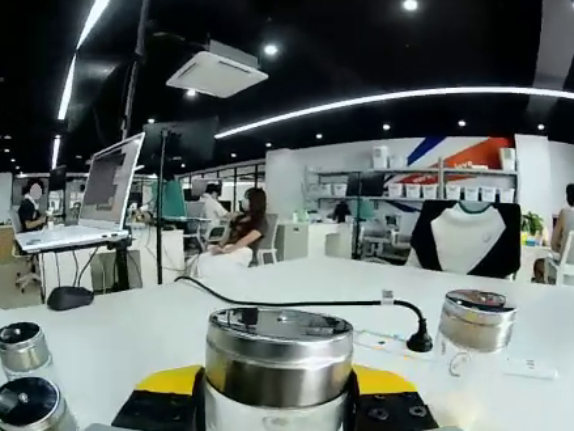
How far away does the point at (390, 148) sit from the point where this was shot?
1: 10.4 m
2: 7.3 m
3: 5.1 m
3
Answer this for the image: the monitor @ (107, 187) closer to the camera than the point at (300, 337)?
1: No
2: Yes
1
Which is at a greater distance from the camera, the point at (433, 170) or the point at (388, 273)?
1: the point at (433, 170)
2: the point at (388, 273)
1
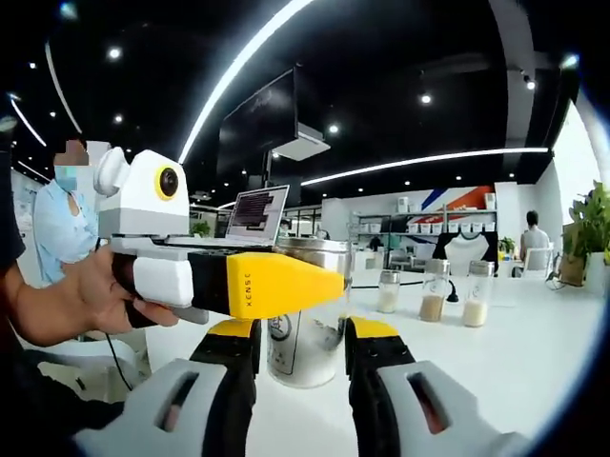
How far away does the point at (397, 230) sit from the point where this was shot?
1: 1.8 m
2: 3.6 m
2
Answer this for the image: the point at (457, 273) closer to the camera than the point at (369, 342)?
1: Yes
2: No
2
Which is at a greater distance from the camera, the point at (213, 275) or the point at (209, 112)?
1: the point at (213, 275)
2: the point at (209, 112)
2
